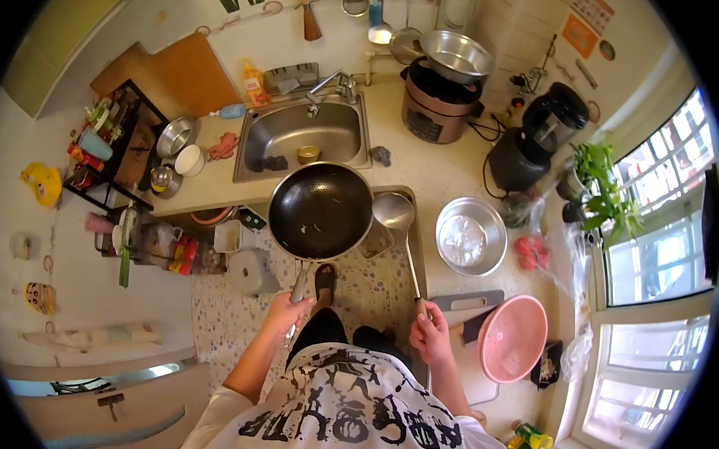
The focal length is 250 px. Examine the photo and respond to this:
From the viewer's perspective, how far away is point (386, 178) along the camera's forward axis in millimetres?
878

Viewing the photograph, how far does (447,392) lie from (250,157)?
1.23 m

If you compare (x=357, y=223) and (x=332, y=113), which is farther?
(x=332, y=113)

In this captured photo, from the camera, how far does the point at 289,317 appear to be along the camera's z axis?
0.47 metres

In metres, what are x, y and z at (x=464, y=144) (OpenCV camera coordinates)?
(0.442, -0.330, 0.914)

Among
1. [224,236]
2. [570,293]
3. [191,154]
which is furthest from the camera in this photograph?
[224,236]

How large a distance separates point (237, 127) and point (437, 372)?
1198 mm

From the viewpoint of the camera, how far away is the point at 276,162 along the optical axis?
3.532 ft

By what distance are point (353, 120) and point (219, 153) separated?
0.65 meters

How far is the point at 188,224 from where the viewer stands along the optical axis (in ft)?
4.41

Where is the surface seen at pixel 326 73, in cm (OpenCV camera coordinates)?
(-13.8, -66.4, 91.6)

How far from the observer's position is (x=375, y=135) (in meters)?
0.93

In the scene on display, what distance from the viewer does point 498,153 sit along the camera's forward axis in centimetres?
79.4

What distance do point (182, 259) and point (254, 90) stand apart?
1104 millimetres

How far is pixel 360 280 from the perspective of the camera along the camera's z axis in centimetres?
153.4

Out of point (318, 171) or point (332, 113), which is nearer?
point (318, 171)

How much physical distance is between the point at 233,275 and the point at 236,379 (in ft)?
3.97

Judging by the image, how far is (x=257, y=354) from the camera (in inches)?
15.89

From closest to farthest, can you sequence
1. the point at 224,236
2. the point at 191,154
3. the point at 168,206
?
the point at 191,154 < the point at 168,206 < the point at 224,236

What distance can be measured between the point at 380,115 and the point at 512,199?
0.63 meters

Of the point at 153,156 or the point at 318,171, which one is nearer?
the point at 318,171

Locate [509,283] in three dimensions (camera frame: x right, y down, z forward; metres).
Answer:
(0.552, 0.214, 0.756)

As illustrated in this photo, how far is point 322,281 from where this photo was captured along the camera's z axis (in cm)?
151.3
